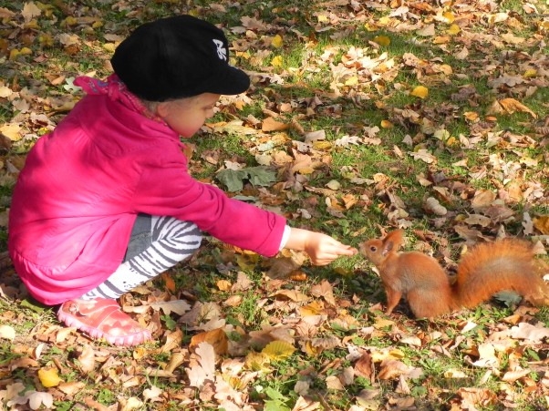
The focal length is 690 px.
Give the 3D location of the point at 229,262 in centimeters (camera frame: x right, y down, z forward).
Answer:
(-23, 30, 354)

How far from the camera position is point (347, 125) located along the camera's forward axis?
15.7 ft

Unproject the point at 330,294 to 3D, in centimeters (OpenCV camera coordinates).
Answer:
(27, 43, 330)

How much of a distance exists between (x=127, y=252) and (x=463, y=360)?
1505 millimetres

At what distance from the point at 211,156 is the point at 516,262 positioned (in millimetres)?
2146

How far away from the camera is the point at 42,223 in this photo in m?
2.74

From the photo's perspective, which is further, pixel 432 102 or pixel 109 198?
pixel 432 102

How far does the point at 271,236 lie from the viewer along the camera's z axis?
286 centimetres

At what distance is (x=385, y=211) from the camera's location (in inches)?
154

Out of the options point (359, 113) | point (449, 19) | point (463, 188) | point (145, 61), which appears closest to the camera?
point (145, 61)

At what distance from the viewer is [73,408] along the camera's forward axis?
2609 millimetres

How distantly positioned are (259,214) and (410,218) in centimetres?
133

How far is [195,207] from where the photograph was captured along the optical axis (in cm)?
275

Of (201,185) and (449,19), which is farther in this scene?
(449,19)

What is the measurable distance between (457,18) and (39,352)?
495cm

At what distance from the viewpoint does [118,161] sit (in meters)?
2.59

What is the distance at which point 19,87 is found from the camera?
4.97 metres

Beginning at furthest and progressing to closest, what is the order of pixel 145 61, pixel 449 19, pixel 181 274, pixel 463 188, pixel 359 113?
pixel 449 19 > pixel 359 113 > pixel 463 188 > pixel 181 274 > pixel 145 61

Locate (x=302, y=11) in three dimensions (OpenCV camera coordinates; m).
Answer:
(0.26, -1.81, 6.41)

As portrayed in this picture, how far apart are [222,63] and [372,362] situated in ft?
4.47

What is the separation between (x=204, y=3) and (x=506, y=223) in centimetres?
387

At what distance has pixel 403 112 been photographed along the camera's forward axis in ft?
15.9

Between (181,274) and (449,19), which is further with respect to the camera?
(449,19)
